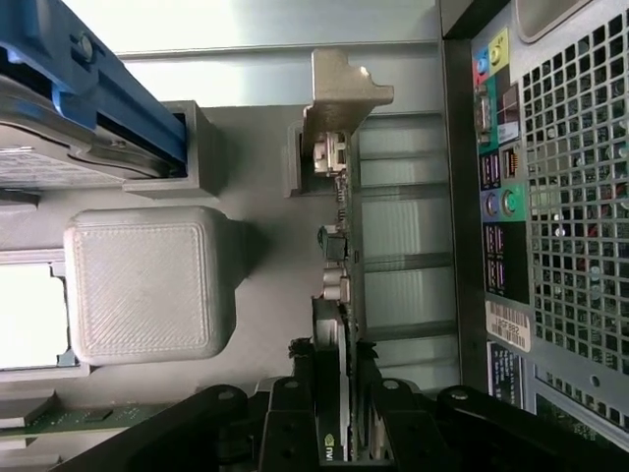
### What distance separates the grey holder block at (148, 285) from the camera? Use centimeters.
~6.7 centimeters

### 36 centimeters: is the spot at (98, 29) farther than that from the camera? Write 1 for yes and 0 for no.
0

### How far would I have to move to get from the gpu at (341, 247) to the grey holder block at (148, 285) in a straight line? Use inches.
~3.4 inches

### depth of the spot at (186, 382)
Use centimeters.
~20.7 centimeters

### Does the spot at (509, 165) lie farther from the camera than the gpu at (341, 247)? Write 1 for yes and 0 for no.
1

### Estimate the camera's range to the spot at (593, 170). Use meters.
~0.128 meters

